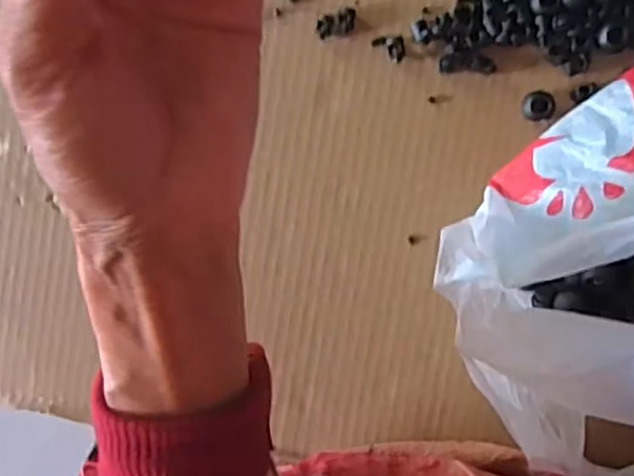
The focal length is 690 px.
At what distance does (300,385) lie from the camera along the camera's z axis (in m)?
0.374

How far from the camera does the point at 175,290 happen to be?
0.215 meters

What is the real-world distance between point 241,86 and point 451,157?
0.177 metres

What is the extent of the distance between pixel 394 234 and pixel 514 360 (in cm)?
10.2

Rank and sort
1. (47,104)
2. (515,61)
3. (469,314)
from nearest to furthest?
(47,104), (469,314), (515,61)

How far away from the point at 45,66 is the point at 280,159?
0.209 metres

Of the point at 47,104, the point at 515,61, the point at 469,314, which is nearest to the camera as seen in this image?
the point at 47,104

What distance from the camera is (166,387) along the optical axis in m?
0.236

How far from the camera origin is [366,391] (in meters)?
0.373

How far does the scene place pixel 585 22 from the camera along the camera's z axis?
0.341 m

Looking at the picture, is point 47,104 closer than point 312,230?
Yes

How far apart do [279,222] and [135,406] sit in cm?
15.0

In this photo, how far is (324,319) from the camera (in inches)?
14.57

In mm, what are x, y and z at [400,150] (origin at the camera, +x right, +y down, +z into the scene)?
(43, -45, 360)

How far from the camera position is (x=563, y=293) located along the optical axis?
1.047 ft

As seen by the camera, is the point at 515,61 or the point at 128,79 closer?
the point at 128,79

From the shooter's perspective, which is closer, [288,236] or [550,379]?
[550,379]

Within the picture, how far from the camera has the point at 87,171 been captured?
0.580 ft

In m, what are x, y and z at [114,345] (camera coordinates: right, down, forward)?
(-0.068, 0.036, 0.229)

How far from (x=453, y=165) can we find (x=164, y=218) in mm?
200

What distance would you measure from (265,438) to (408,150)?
16.4 cm

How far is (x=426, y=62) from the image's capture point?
1.163ft

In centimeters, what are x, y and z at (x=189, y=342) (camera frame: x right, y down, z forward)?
(-4.2, 3.5, 22.7)
